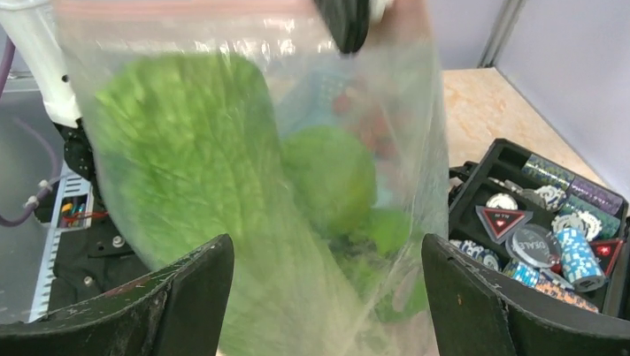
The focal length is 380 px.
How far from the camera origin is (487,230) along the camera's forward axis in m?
0.48

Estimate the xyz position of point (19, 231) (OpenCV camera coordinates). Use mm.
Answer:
(-358, 65, 482)

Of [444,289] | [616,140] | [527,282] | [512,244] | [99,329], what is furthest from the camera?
[616,140]

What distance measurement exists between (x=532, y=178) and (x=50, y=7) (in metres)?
0.60

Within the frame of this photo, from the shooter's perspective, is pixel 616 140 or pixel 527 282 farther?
pixel 616 140

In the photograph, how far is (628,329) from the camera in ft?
0.20

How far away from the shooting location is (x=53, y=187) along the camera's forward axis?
1.746 feet

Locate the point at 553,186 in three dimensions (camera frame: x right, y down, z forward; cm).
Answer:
(34.6, 1.3, 53.1)

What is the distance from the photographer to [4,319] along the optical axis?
407 mm

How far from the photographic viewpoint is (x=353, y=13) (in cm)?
8.4

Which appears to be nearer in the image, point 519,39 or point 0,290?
point 0,290

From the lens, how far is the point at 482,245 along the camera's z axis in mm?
458

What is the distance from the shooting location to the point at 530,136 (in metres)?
0.70

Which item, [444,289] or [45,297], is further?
[45,297]

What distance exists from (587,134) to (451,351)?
0.75 meters

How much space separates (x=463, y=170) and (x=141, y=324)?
0.54 meters

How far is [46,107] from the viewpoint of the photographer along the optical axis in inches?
15.74

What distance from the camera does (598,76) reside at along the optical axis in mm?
650

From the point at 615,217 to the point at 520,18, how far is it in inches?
20.67

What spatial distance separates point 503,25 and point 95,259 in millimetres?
891

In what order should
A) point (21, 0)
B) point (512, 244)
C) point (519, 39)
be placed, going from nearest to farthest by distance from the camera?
1. point (21, 0)
2. point (512, 244)
3. point (519, 39)

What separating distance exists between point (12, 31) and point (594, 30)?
0.82m

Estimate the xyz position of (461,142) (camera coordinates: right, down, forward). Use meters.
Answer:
(0.261, -0.063, 0.667)
